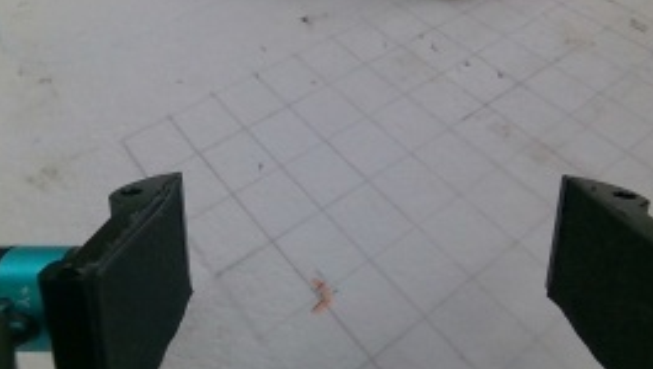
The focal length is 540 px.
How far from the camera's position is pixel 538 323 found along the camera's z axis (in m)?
0.150

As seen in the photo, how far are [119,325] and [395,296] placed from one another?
0.097 meters

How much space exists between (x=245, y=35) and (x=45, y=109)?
3.46 inches

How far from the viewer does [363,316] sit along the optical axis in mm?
152

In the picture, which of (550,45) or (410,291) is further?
(550,45)

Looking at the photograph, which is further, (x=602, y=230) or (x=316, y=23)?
(x=316, y=23)

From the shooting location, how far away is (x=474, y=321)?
0.493ft

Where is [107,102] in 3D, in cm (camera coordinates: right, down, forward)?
(-8.7, -3.3, 21.0)

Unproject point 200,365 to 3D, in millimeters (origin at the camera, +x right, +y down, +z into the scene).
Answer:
(-34, 49, 143)

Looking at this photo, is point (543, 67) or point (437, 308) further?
point (543, 67)

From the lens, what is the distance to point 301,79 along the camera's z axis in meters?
0.216

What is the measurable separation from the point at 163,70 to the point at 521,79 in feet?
0.478

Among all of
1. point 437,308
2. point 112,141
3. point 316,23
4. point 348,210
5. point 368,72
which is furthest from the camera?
point 316,23

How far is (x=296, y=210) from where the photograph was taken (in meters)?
0.176

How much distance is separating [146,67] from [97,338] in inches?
6.92

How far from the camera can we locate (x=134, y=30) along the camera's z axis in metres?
0.241

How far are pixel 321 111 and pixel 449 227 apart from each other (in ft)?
0.222

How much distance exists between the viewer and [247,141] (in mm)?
195

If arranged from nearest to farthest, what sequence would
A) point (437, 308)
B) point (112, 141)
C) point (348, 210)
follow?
point (437, 308), point (348, 210), point (112, 141)

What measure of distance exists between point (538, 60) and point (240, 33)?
0.420 feet

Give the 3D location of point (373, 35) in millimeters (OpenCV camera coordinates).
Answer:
(20, -65, 235)

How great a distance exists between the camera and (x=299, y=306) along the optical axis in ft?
0.505

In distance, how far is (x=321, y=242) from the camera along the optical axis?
0.167 metres
